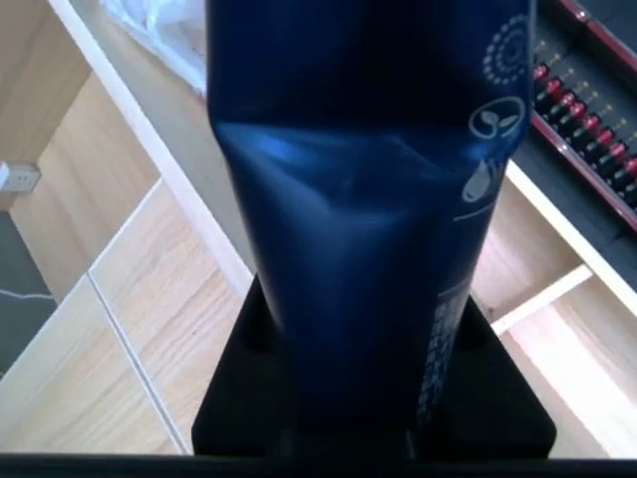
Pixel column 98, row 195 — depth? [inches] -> Maybe 45 in.
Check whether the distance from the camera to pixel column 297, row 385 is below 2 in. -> No.
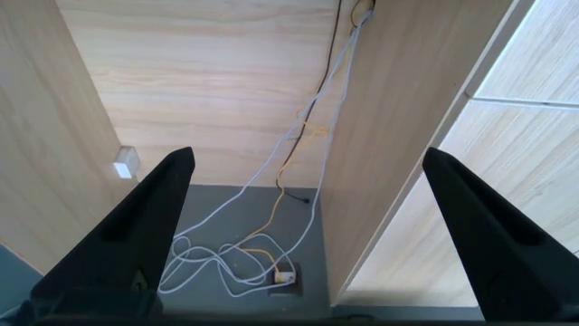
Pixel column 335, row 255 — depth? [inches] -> Maybe 38 in.
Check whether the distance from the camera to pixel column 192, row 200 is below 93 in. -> Yes.
